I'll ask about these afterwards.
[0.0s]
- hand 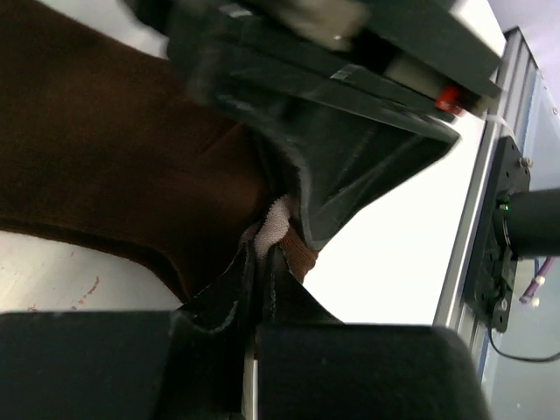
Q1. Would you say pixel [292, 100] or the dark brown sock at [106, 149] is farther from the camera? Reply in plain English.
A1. I'd go with the dark brown sock at [106, 149].

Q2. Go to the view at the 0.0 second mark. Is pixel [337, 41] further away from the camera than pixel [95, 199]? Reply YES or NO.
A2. NO

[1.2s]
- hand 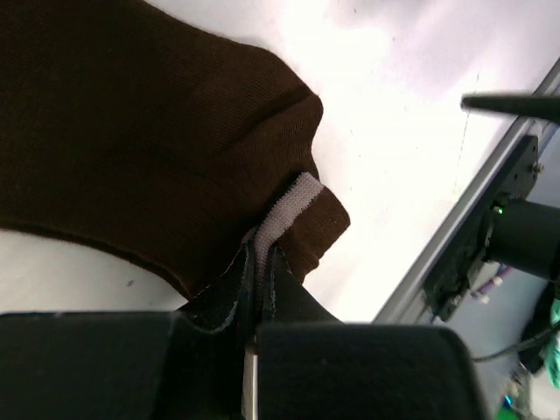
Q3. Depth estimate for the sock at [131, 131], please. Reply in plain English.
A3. Approximately 0.12 m.

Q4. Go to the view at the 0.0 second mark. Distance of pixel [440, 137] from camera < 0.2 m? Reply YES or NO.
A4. YES

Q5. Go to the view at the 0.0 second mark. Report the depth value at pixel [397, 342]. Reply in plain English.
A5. Around 0.03 m.

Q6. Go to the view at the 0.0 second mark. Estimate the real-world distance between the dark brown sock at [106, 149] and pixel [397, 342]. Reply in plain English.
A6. 0.13 m

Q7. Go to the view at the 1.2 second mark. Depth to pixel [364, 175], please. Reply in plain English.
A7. Close to 0.20 m.

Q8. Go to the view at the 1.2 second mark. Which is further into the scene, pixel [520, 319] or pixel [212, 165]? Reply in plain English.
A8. I'd go with pixel [520, 319].

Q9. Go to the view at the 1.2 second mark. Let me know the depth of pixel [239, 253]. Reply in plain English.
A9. The depth is 0.13 m.

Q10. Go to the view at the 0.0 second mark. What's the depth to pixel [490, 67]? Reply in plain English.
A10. Its depth is about 0.09 m.

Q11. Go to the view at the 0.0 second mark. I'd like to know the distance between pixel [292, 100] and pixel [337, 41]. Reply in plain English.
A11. It's about 0.02 m.

